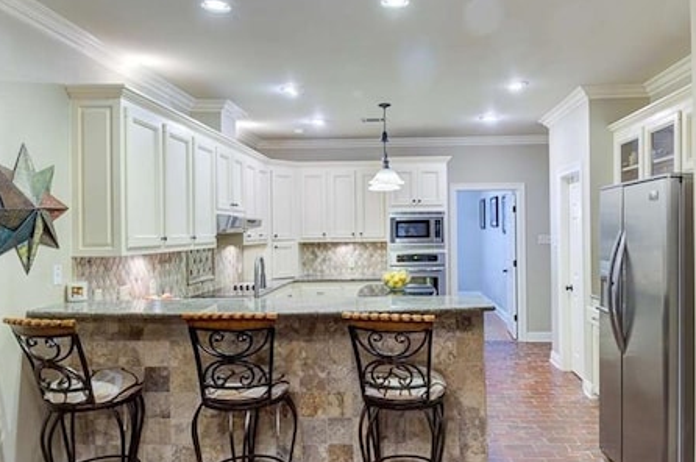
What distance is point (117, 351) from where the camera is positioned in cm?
331

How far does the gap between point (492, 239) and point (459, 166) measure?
2.32m

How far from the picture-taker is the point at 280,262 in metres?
6.93

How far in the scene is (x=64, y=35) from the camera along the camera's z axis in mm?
3394

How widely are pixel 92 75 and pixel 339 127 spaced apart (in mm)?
3333

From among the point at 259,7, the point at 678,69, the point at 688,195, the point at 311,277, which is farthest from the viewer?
the point at 311,277

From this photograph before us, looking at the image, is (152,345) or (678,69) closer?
(152,345)

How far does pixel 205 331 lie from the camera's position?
3.08m

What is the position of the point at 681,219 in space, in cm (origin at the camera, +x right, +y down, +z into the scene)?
(161, -6, 258)

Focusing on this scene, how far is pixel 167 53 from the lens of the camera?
3.90 meters

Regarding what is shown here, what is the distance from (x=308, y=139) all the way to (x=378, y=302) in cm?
441

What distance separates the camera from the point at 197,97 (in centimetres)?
525

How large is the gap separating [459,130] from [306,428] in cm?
462

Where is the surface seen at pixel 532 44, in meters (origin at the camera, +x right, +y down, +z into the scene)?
(1.23, -1.23, 3.60)

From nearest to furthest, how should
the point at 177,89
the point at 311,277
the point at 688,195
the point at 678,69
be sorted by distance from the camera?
1. the point at 688,195
2. the point at 678,69
3. the point at 177,89
4. the point at 311,277

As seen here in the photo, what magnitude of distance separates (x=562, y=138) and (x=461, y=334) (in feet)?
11.2

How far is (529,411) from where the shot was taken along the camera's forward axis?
448 centimetres

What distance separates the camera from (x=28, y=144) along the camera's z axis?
3128 mm

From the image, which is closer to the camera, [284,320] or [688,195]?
[688,195]

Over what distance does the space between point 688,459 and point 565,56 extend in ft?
8.79

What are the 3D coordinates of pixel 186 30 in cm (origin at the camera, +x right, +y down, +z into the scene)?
(-96, -120, 343)

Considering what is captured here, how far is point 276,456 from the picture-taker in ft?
10.5

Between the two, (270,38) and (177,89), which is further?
(177,89)
